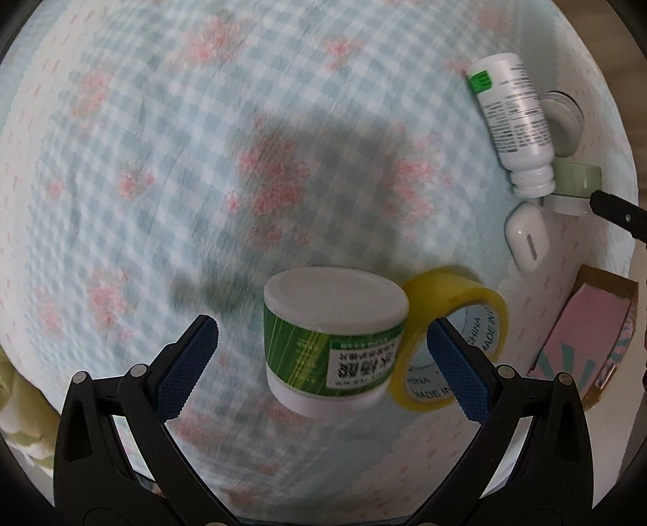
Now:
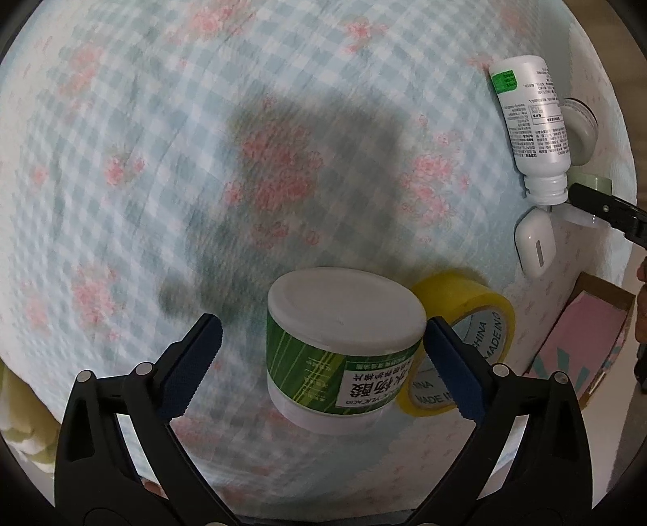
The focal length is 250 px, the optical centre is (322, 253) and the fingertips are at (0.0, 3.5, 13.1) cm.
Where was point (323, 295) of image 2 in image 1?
[313, 287]
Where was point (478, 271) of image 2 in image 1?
[469, 267]
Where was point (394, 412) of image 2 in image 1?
[391, 406]
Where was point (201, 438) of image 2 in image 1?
[207, 436]
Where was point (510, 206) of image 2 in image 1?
[497, 203]
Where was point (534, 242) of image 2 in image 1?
[525, 236]
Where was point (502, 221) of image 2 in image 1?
[490, 217]
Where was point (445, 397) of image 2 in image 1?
[443, 392]
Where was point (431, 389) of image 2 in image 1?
[428, 385]
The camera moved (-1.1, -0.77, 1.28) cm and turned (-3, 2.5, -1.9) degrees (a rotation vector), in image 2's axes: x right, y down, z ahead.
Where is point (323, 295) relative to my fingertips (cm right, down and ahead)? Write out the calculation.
Same point in image 1: (313, 287)
Lens distortion: small
With the camera's turn undone = (313, 287) rotated by (3, -2.5, 1.9) degrees = (301, 273)
Parallax in x = 301 - 323 = -22 px
Pixels from centre = 301 - 322 = -21 px
Depth = (focal length * move right - pixels from centre * move ahead) / parallax = (250 * (-1.1) - (-21) * 1.28) / (-22) = (-275 - (-26.88)) / (-22) = -248.12 / (-22) = 11.3 cm
Right of the camera = (x - centre x) * depth / focal length = (323 - 322) * 11.3 / 250 = 0.0 cm
Down from the camera = (y - centre y) * depth / focal length = (295 - 253) * 11.3 / 250 = 1.9 cm
Offset = (right, down, depth) - fingertips = (0.0, 1.9, 11.3) - (0.0, 3.5, 13.1) = (0.0, -1.6, -1.8) cm
Is that point where the fingertips would close? no
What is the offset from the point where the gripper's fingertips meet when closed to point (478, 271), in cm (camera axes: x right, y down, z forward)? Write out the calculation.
Same point in image 1: (469, 267)
Lens distortion: too large to triangulate
Depth by eye ~ 14.8 cm
Right of the camera ~ 10.8 cm
Down from the camera ~ 1.2 cm
Offset = (right, down, depth) - fingertips = (10.8, 1.2, 14.8) - (0.0, 3.5, 13.1) = (10.8, -2.3, 1.7) cm
Is that point where the fingertips would close? no
